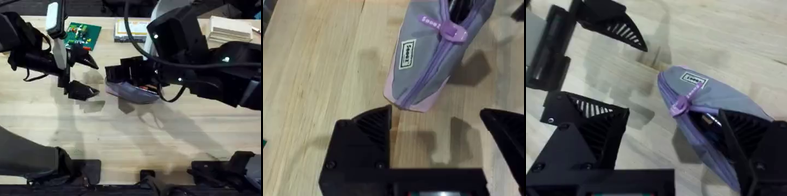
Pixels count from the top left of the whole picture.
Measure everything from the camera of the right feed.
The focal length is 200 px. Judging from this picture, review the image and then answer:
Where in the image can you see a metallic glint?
(717, 122)

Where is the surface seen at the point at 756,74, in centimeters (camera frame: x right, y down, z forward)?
(16.2, -3.7, 30.9)

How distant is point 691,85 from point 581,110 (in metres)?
0.150

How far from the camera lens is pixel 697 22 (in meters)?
0.366

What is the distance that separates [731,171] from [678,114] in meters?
0.094

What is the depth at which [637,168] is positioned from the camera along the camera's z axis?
14.92 inches

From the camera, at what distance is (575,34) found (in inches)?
19.56

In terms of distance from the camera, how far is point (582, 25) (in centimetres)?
27.8

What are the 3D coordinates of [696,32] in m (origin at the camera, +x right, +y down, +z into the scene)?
(0.075, -0.121, 0.364)

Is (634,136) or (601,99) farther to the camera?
(601,99)

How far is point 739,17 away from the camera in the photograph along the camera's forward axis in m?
0.334

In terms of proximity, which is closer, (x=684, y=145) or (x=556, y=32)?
(x=556, y=32)

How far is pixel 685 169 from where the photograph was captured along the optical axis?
1.114ft

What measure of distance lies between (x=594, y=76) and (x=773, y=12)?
1.218ft

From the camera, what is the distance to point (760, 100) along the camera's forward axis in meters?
0.302

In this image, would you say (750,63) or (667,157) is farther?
(667,157)

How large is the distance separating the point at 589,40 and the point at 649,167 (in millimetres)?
316

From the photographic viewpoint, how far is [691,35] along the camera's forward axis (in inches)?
14.48
